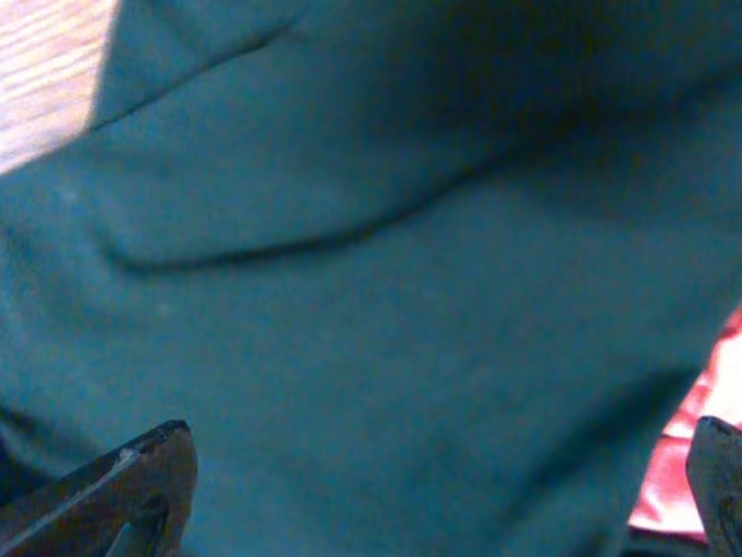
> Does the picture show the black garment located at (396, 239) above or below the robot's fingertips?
above
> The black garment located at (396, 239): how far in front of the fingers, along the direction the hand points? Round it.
roughly 14 cm
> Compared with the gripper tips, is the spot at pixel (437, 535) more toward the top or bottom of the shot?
bottom
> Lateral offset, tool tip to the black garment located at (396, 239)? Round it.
left: 2 cm
